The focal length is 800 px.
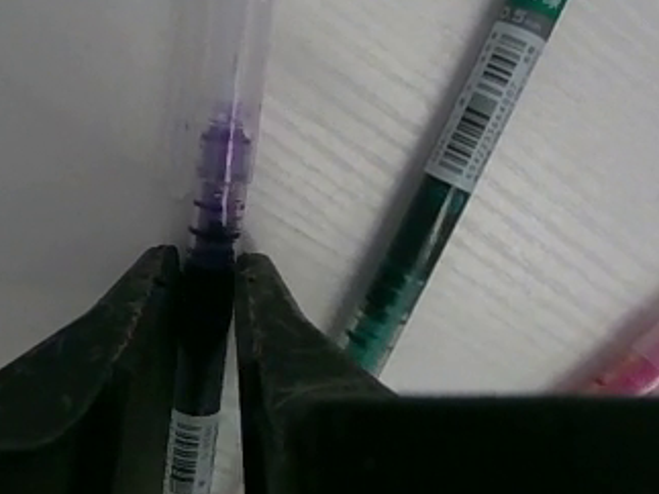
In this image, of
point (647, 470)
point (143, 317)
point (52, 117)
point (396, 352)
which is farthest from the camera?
point (396, 352)

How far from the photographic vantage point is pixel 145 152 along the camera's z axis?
0.140 metres

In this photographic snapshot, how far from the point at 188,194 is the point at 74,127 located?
24mm

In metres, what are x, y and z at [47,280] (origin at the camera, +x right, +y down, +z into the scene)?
(-0.051, 0.006, 0.143)

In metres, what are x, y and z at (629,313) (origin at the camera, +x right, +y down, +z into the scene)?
(0.058, 0.013, 0.166)

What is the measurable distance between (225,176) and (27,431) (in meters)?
0.077

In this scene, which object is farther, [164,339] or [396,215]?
[396,215]

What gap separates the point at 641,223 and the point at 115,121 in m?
0.102

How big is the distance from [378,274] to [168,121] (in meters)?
0.048

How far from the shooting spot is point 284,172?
0.146 meters

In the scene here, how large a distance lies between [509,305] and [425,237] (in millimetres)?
26

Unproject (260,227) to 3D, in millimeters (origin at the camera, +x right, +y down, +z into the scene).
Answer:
(-13, -4, 147)

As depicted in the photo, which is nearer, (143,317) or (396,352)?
(143,317)

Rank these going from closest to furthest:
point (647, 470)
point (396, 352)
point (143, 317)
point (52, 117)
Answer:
1. point (647, 470)
2. point (143, 317)
3. point (52, 117)
4. point (396, 352)

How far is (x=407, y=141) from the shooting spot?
0.148 meters

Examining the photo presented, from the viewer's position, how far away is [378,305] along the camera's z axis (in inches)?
5.93

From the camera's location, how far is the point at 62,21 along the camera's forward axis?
0.131 metres

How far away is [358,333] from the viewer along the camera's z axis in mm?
153

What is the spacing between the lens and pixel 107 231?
14.2 centimetres

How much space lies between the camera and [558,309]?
6.43 inches

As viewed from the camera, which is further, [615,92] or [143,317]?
[615,92]

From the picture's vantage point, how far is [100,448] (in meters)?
0.074

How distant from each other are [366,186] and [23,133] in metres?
0.062
